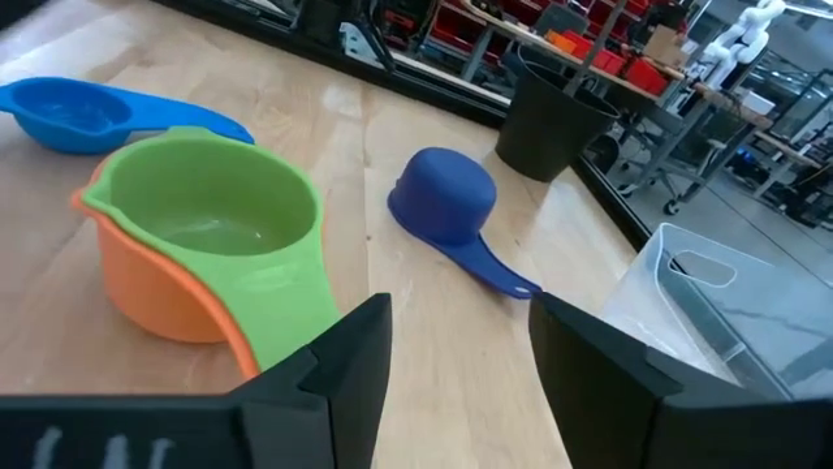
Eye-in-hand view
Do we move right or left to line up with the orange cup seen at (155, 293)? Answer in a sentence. Relative to the gripper, the orange cup seen at (155, 293) is on the left.
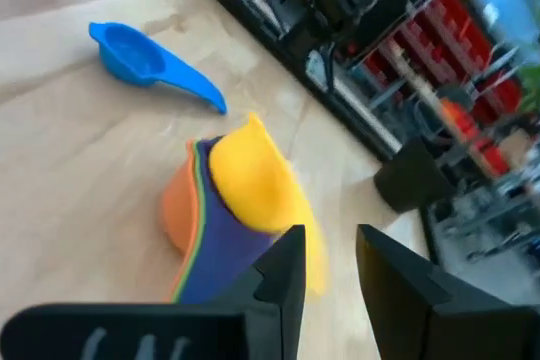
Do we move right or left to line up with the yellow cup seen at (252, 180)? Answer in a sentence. Relative to the gripper, the yellow cup seen at (252, 180) is on the left.
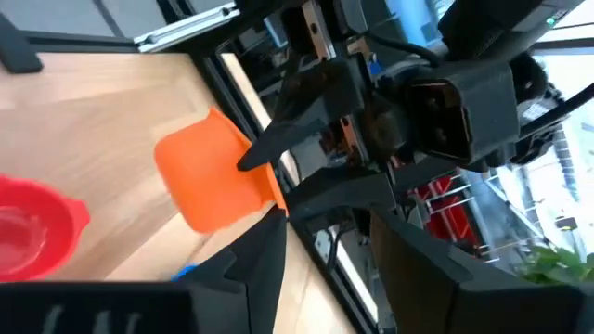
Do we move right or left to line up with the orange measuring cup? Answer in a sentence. Relative to the gripper, the orange measuring cup is on the left.
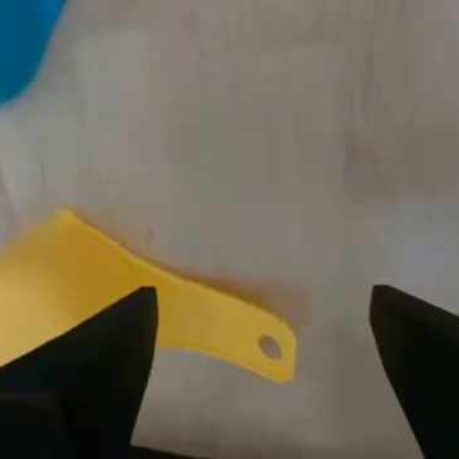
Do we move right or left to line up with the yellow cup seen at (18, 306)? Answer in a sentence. Relative to the gripper, the yellow cup seen at (18, 306) is on the left.
